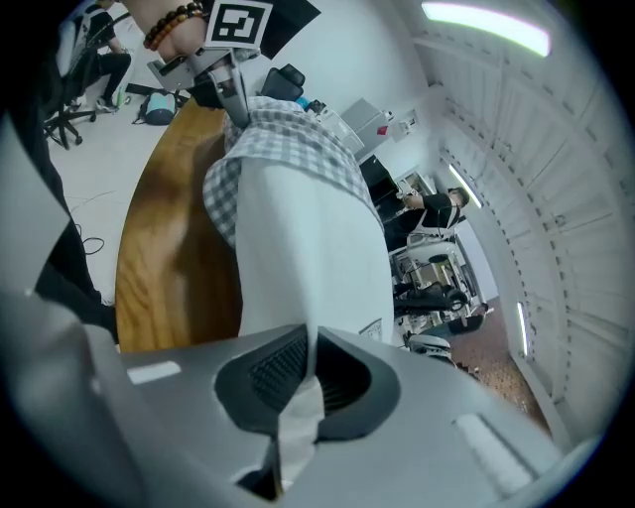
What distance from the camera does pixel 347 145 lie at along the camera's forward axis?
1336 millimetres

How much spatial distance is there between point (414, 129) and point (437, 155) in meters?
1.31

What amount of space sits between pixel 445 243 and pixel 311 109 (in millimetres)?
1800

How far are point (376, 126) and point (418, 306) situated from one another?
2070 millimetres

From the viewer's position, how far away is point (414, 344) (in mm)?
1031

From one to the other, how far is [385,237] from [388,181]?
2.203ft

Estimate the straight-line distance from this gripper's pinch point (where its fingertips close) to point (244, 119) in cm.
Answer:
27.7

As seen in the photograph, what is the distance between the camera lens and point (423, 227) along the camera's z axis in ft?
3.54

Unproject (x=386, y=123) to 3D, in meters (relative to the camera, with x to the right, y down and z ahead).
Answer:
(0.913, -1.619, 1.537)

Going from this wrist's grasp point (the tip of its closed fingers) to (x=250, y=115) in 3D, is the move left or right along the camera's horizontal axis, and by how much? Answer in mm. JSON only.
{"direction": "left", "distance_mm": 91}

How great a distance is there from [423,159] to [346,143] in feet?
8.84

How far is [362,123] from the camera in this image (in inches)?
60.64

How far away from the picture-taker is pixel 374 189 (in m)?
1.54

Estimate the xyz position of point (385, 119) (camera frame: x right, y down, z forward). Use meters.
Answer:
(0.879, -1.633, 1.483)

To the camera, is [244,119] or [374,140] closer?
[244,119]

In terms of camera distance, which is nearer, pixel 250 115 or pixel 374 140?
pixel 250 115

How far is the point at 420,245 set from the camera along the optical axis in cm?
107.5

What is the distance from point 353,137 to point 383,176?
0.49 m

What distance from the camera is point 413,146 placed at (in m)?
2.31

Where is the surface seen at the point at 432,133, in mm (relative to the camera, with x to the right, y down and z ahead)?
(2229, -2214, 2071)

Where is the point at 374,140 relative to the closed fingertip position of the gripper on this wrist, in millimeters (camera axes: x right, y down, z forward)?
(812, -1540, 1654)

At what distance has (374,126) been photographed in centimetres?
156.0

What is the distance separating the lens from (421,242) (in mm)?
1070
